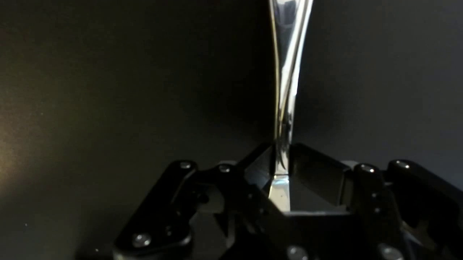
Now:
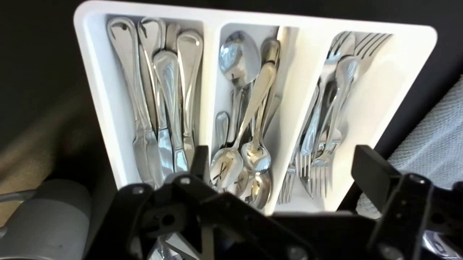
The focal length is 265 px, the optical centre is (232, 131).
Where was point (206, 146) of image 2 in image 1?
moved
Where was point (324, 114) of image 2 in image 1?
out of view
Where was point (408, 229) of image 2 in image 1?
on the gripper
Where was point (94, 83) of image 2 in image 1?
out of view
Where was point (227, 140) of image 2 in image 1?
out of view
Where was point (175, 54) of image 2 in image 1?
out of view
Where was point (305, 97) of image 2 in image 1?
out of view
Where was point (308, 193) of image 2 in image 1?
out of view
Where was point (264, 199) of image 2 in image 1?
out of view
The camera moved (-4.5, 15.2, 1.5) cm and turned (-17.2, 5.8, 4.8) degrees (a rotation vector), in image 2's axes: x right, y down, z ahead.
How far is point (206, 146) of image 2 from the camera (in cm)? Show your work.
Match in image 1: it moved, so can't triangulate
Depth by eye ≈ 14.9 cm
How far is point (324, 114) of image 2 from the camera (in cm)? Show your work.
Match in image 1: out of view, so can't triangulate
Depth by eye ≈ 30.2 cm
